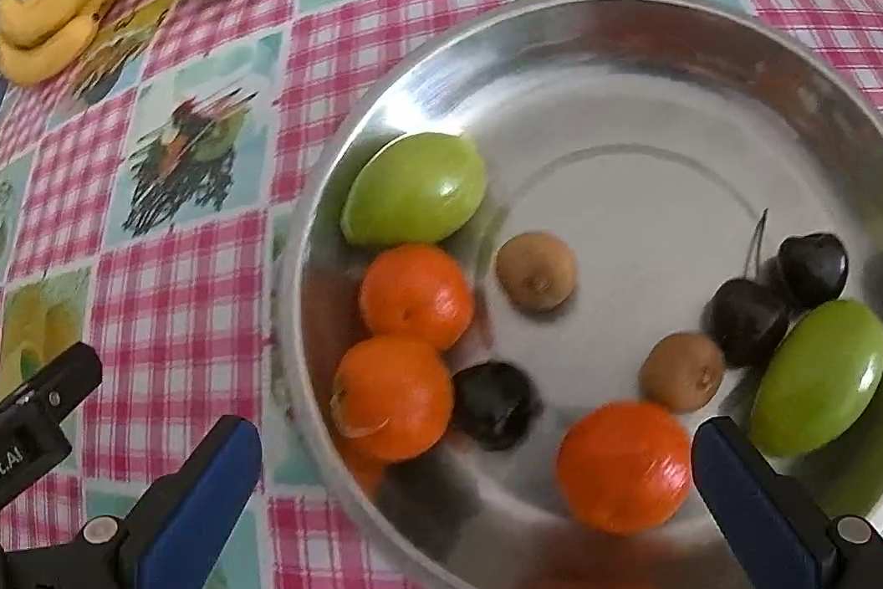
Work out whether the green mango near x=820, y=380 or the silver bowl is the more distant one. The silver bowl
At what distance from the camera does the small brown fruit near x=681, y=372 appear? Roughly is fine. 15 centimeters
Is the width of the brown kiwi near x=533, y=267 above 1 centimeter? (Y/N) Y
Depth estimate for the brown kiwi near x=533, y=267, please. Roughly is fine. 16 centimeters
